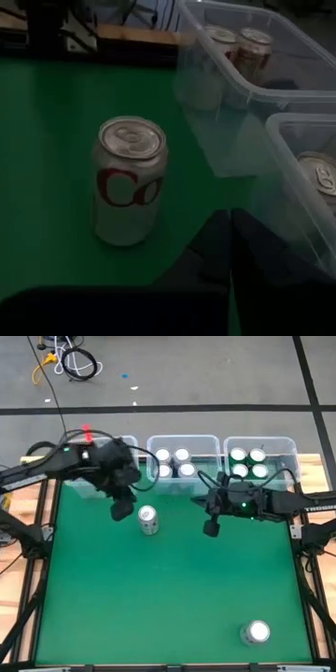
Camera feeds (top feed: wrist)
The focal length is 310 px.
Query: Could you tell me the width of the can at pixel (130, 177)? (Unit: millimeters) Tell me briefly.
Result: To fit around the can at pixel (130, 177), the fingers should spread 56 mm.
